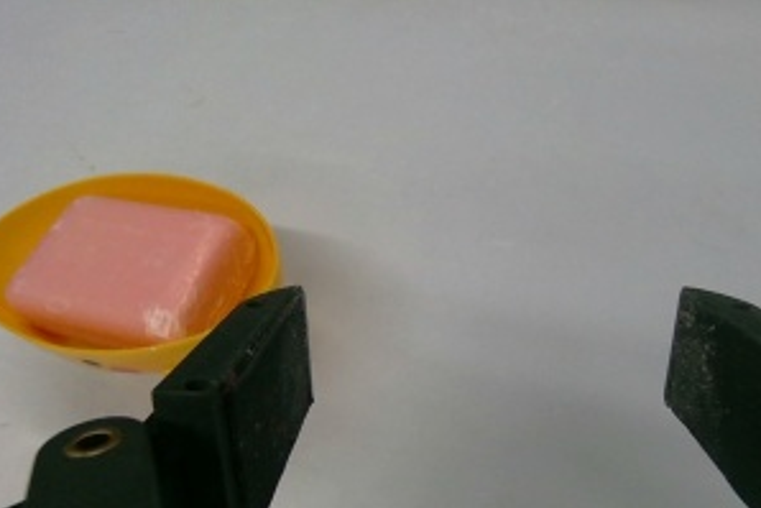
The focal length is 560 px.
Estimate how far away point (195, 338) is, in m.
0.17
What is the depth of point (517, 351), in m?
0.21
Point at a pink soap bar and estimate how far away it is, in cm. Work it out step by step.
Pixel: (131, 279)
Edge pixels: (26, 260), (241, 293)
Apparent span = sqrt((241 - 26)^2 + (293 - 260)^2) = 218 px
True span ≈ 7.8 cm
Depth = focal length * true span / apparent span = 560 * 7.8 / 218 = 20.0 cm
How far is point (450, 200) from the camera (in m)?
0.26
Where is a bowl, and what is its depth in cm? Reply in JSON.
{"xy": [6, 246], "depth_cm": 21.4}
